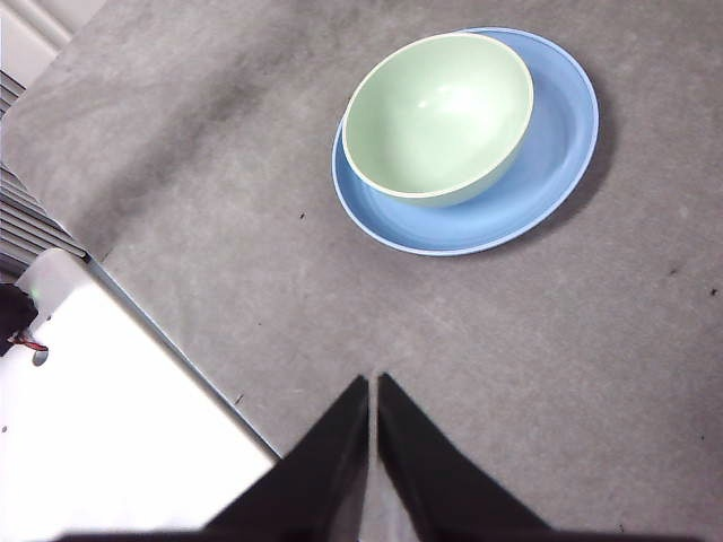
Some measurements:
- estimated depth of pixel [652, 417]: 29.5 cm
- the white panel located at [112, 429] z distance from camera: 42.1 cm
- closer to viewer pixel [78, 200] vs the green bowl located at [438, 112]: the green bowl located at [438, 112]
